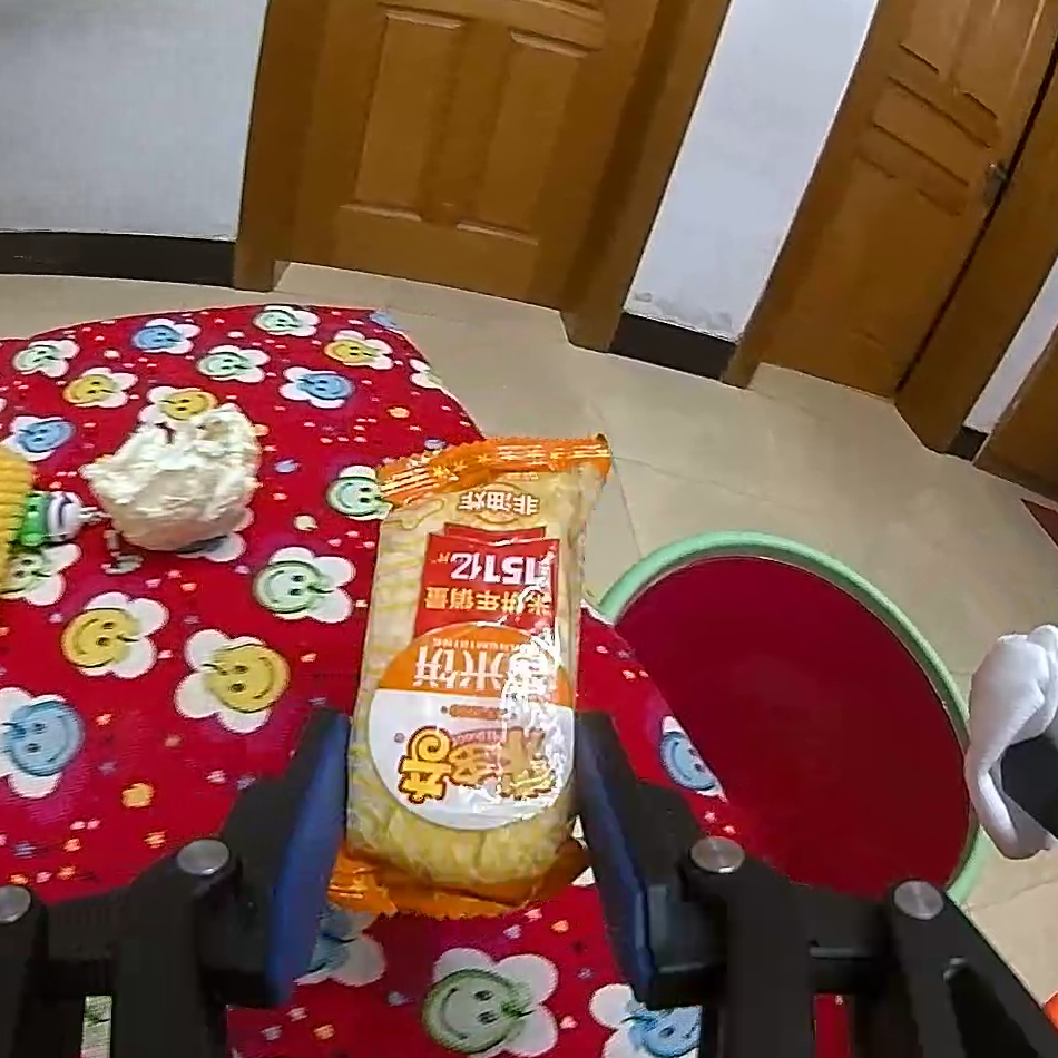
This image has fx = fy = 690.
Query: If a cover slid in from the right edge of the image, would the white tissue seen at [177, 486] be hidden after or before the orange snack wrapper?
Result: after
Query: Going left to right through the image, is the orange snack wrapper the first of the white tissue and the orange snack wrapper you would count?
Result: no
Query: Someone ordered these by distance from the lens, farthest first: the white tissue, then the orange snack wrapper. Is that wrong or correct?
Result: correct
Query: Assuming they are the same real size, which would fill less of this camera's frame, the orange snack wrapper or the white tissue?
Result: the white tissue
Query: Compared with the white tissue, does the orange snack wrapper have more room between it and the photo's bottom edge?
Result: no
